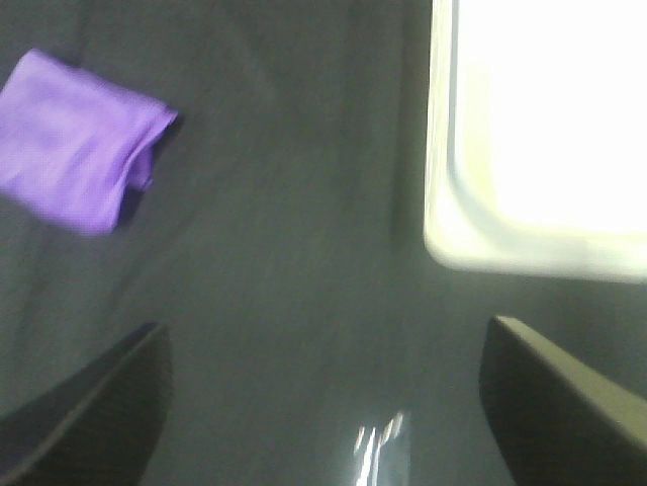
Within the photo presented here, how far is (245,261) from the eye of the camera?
47.0 centimetres

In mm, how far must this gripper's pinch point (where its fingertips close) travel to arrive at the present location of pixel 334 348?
339

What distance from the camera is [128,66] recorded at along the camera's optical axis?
0.516 m

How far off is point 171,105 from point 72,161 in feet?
0.349

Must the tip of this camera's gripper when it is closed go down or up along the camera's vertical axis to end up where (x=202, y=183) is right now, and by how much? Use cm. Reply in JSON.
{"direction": "up", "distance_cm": 7.1}

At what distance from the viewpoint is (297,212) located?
18.78 inches

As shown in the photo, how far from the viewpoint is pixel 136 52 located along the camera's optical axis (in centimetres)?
51.8

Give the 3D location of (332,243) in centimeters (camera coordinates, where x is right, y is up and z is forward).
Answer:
(0.8, -1.7, 47.0)

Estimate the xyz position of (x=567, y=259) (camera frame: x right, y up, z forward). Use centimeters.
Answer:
(21.9, -3.1, 45.7)

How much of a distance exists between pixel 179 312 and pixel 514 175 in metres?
0.334

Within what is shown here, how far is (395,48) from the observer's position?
0.507 meters

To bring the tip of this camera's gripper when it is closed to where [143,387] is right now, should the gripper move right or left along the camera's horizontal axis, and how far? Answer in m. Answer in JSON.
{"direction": "left", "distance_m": 0.037}

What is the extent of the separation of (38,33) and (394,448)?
20.95 inches

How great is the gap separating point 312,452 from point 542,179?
0.319 metres

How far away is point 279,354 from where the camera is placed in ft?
1.480

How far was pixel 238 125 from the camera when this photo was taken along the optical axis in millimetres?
498

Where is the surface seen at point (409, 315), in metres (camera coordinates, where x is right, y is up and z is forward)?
(0.077, -0.080, 0.453)

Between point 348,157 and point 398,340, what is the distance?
177 mm

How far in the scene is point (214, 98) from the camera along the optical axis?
1.656 ft

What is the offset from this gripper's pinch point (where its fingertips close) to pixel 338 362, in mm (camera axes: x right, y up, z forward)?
(13, -90, 327)

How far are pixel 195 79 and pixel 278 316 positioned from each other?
0.250 m

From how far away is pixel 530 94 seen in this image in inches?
19.25
